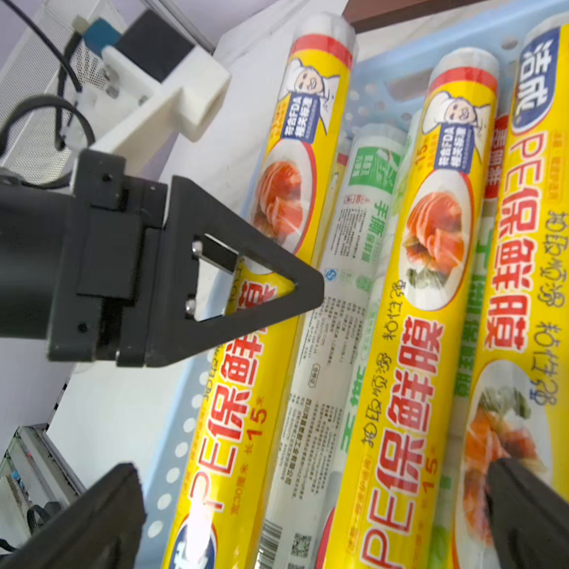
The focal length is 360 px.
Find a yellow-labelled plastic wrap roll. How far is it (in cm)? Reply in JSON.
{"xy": [376, 555], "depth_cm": 13.6}
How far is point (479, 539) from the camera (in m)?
0.119
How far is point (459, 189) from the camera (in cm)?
17.7
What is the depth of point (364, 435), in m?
0.155
